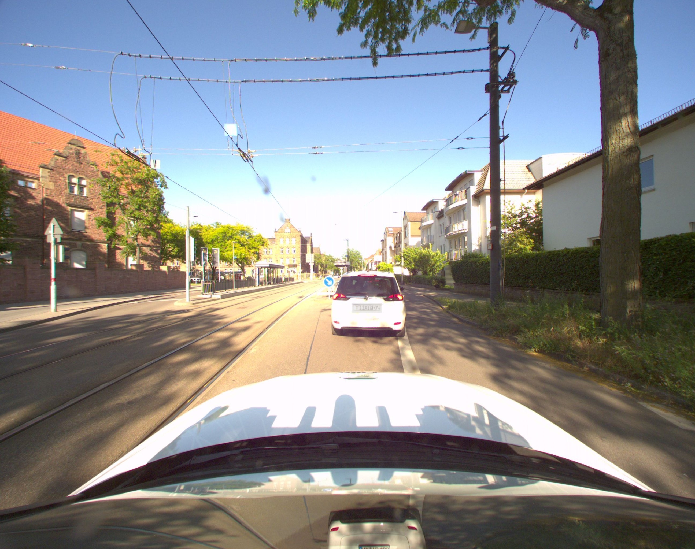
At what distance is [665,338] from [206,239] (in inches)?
2329

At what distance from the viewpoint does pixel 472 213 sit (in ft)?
81.0

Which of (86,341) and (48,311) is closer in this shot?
(86,341)

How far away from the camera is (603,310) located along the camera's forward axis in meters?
4.71

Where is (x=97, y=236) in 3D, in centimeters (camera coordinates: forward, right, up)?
(3208, -3145, 443)

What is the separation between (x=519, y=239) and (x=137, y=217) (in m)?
38.6

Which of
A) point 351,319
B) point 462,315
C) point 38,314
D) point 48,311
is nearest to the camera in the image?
point 351,319

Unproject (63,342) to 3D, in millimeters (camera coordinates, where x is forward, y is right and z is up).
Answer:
(6591, -7309, -1736)

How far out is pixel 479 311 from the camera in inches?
330

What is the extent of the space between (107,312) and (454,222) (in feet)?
95.1

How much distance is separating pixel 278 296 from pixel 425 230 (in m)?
26.5

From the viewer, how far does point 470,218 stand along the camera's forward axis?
2496cm

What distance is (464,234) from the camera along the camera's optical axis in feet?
86.1

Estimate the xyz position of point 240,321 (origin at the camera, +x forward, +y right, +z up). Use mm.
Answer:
(9062, -3903, -1651)

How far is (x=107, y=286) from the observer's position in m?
21.2

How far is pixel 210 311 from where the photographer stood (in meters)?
11.5

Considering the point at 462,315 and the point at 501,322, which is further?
the point at 462,315

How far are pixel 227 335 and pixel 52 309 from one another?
39.3 feet

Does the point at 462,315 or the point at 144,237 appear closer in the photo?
the point at 462,315

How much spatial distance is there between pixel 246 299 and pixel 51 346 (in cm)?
1145

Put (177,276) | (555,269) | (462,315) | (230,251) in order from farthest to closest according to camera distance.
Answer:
(230,251) → (177,276) → (555,269) → (462,315)

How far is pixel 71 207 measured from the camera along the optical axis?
30.2 metres

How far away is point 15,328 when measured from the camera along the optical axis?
8.25m
